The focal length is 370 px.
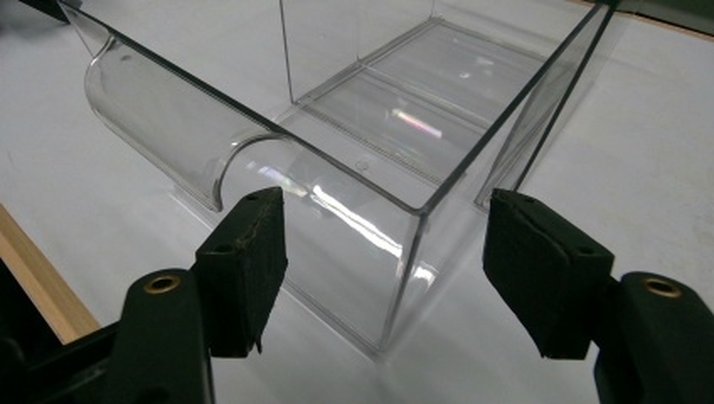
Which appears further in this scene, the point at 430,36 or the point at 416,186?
the point at 430,36

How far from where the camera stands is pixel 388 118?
0.246 m

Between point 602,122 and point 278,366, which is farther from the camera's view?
point 602,122

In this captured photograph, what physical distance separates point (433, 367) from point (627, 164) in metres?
0.186

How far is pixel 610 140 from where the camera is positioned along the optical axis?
0.797ft

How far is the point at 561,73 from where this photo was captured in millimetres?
113

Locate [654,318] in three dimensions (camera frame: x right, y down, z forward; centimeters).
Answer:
(4.7, 1.8, 5.7)

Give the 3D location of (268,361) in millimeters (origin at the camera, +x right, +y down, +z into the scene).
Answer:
(-35, 63, 144)

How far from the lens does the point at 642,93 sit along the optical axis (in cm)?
28.2

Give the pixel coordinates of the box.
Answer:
[413,209]

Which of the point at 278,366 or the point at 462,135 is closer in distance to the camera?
the point at 278,366

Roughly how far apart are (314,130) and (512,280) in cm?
17.5

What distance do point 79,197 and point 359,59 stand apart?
208 millimetres

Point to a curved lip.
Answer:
(170, 127)

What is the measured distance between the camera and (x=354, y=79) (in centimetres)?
27.5

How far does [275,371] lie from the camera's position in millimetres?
142

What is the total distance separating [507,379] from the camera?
14.4 cm

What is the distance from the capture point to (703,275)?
0.179m

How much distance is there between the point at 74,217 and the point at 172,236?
0.053 meters
